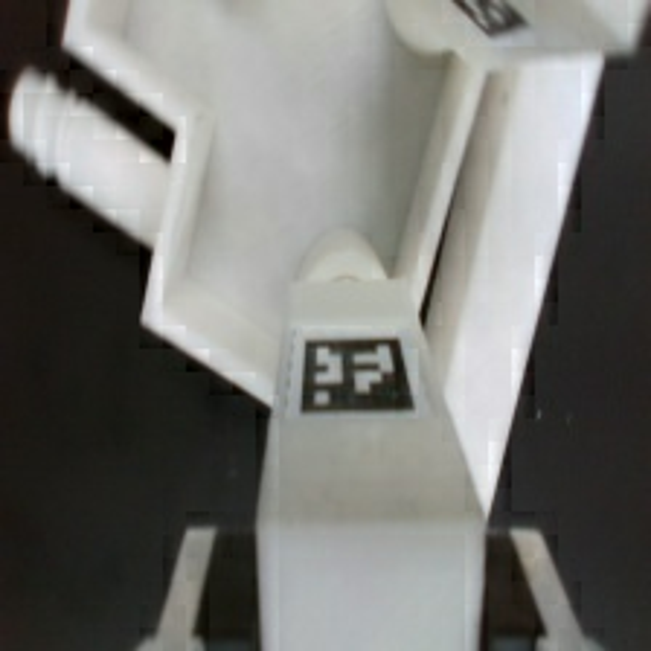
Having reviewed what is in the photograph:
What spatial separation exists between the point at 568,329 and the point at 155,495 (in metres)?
0.15

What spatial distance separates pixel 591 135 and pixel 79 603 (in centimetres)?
20.0

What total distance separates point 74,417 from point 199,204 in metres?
0.06

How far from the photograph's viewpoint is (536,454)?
0.16 m

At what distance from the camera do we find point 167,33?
14.0 centimetres

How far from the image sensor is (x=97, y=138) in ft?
0.43

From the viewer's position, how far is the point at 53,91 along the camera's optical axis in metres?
0.13

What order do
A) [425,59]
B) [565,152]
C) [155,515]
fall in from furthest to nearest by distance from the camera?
1. [155,515]
2. [425,59]
3. [565,152]

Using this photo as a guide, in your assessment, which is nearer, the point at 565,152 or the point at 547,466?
the point at 565,152

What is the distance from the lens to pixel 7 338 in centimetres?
15.4

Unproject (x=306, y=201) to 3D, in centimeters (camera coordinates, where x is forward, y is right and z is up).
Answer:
(14.9, -0.8, 2.2)

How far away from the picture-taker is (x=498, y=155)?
123 millimetres

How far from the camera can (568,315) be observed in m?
0.16

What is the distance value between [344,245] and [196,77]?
0.179ft

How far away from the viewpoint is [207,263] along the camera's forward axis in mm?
150

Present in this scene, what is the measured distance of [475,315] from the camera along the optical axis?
128 mm

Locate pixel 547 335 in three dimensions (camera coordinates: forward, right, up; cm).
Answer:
(15.8, 7.5, -0.3)

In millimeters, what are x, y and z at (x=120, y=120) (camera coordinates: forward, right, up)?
(144, -65, 35)

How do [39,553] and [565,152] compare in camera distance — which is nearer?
[565,152]

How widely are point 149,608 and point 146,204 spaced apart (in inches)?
3.46

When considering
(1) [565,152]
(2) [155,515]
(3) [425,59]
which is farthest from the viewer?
(2) [155,515]

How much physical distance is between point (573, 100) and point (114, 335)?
145 millimetres
